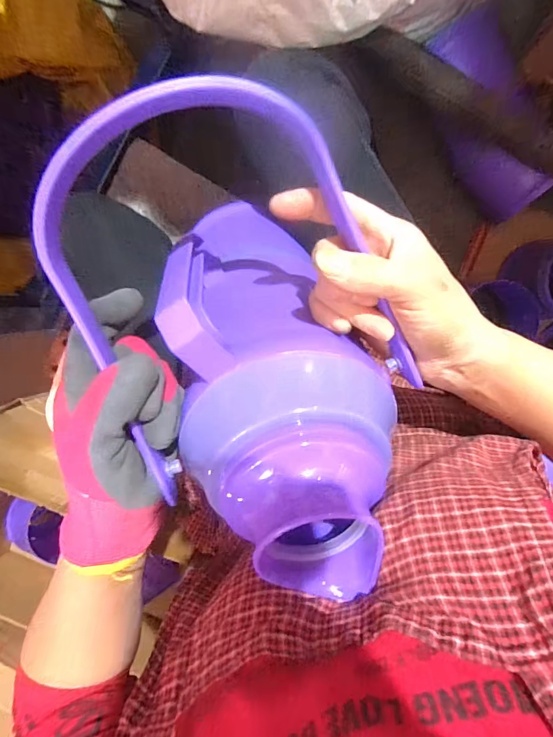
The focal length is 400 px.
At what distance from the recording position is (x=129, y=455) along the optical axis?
0.230m

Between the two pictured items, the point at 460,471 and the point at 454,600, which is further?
the point at 460,471

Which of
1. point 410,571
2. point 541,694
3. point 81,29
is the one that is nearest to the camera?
point 541,694

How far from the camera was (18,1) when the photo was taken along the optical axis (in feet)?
1.947

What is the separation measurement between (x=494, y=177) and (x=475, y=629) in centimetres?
79.0

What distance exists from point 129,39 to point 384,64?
0.507 m

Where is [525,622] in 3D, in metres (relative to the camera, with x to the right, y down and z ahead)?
(0.102, 0.104, 0.165)

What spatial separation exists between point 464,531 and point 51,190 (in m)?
0.257

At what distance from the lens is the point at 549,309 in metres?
0.705

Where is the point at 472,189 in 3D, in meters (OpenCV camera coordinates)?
(0.379, -0.346, 0.783)

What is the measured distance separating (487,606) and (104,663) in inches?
11.02

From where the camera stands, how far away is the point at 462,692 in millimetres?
164

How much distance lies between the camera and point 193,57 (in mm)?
688

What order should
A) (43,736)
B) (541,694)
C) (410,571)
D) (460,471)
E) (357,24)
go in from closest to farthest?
1. (541,694)
2. (410,571)
3. (460,471)
4. (43,736)
5. (357,24)

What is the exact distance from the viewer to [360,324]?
248 millimetres

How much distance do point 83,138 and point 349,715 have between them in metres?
0.278

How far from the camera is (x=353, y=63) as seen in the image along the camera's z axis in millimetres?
631

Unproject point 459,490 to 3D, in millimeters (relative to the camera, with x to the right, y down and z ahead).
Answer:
(98, 66, 218)

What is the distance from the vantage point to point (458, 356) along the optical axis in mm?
241

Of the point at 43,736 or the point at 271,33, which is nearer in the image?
the point at 43,736

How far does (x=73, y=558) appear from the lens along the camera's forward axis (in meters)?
0.246

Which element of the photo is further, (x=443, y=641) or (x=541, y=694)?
(x=443, y=641)

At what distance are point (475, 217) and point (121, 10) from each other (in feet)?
2.606
